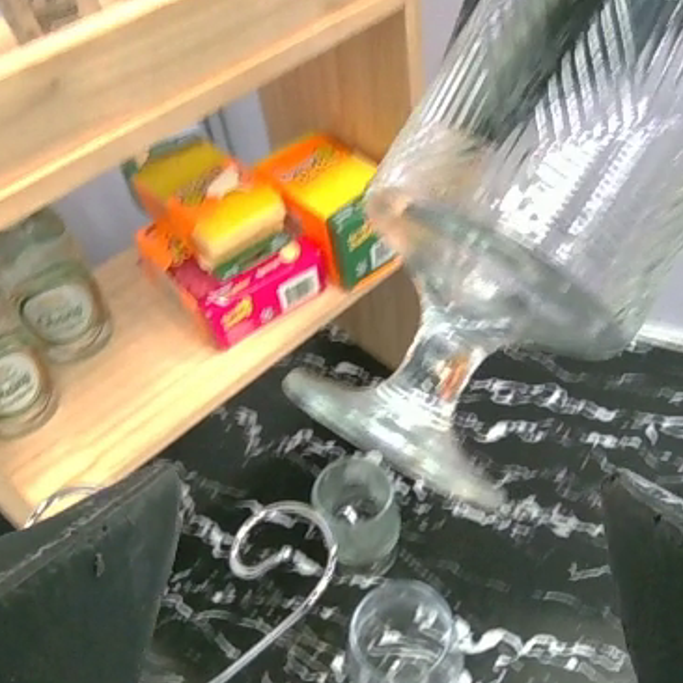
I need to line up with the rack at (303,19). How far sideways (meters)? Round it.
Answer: Should be 0.06 m left.
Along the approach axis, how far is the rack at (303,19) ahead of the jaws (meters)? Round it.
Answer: Still 0.37 m.
